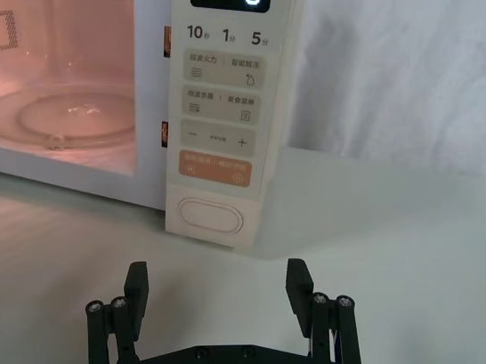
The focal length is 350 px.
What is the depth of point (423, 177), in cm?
48.7
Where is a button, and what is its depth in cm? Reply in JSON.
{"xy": [209, 215], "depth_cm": 30.2}
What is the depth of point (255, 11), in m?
0.225
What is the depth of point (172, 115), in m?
0.272
